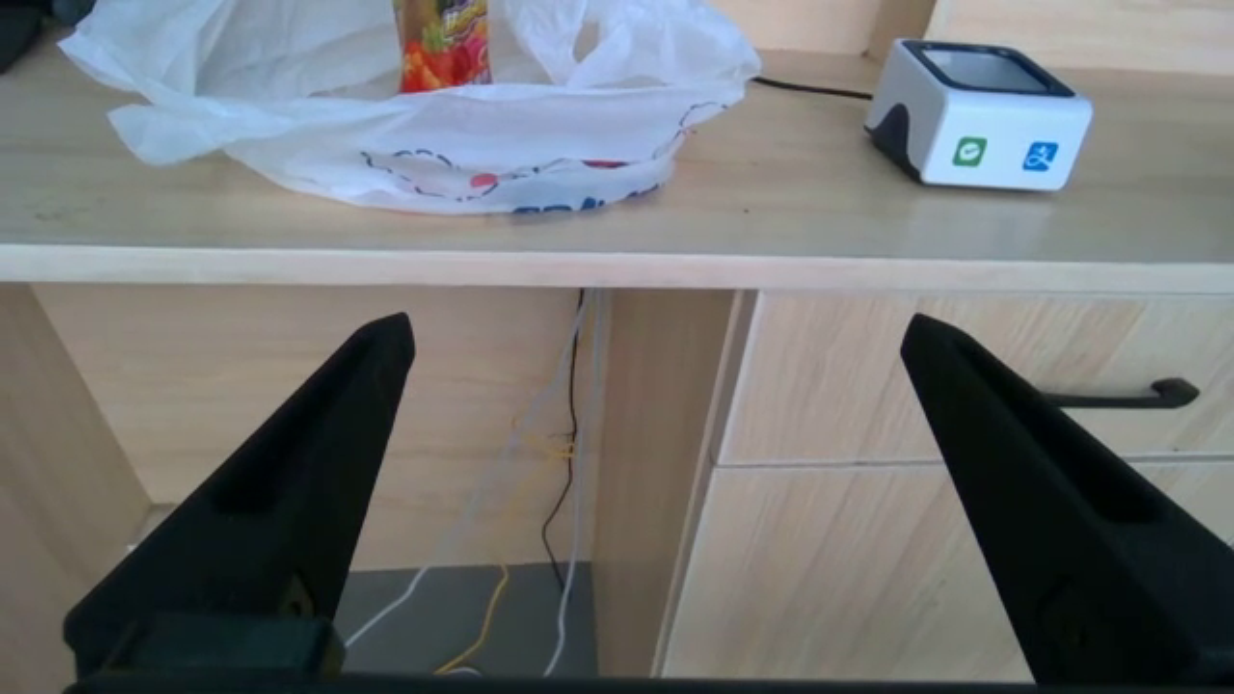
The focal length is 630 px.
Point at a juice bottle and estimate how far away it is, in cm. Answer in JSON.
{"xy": [448, 29], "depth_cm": 36.4}
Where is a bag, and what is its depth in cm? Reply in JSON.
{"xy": [263, 76], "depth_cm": 35.1}
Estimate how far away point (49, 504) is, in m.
0.804
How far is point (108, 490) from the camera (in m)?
0.903
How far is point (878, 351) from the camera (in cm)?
36.0
